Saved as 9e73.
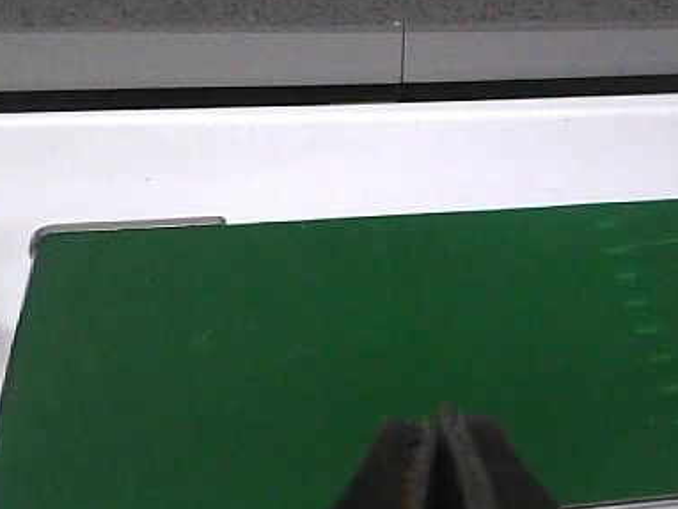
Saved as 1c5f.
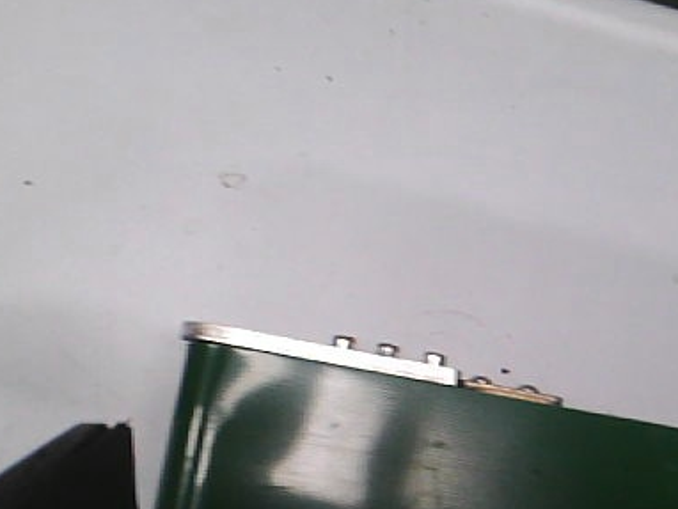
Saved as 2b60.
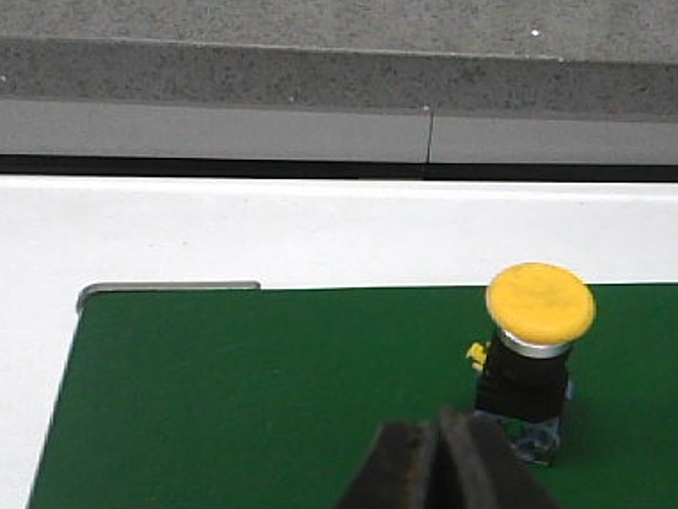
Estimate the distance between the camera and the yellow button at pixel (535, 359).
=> It's 30.5 centimetres away.
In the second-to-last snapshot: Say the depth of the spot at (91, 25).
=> The depth is 33.7 centimetres.
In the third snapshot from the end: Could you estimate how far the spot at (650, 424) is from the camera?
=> About 30.7 centimetres from the camera.
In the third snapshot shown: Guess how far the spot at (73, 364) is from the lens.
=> The spot at (73, 364) sits about 37.2 centimetres away.
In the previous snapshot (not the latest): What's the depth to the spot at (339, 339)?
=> Roughly 31.7 centimetres from the viewpoint.
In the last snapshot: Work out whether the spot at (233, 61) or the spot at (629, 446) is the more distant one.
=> The spot at (233, 61) is deeper.
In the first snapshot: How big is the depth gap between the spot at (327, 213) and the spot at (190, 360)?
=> 15.8 centimetres.
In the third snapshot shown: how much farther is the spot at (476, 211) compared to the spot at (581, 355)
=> The spot at (476, 211) is 18.8 centimetres farther back.
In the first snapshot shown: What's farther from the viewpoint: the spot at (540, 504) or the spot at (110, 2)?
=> Looks like the spot at (110, 2).
